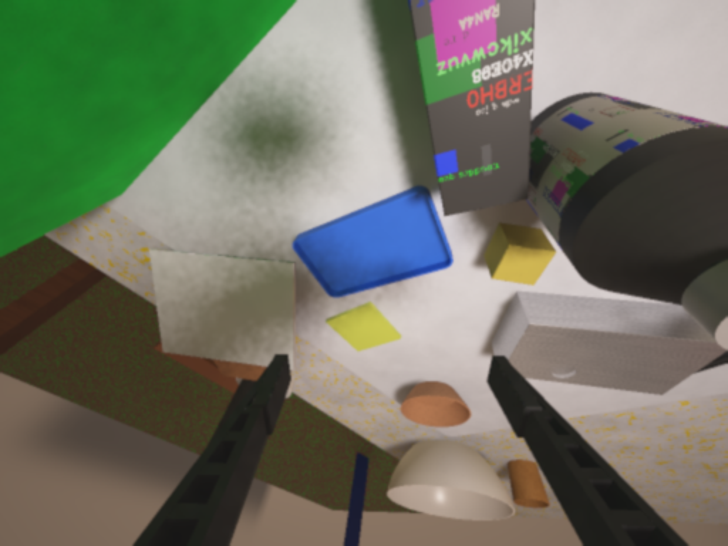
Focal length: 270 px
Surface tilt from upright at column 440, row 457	32°
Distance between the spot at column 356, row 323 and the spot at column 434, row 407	20.9cm
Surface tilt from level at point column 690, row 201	55°
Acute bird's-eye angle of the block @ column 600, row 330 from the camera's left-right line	1°
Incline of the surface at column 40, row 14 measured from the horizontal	90°
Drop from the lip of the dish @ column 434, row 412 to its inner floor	2.3cm
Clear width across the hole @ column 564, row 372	2.0cm
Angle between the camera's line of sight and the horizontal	49°
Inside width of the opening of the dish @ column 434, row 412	9.0cm
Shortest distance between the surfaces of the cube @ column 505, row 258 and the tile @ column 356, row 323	12.3cm
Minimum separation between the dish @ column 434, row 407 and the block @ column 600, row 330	8.8cm
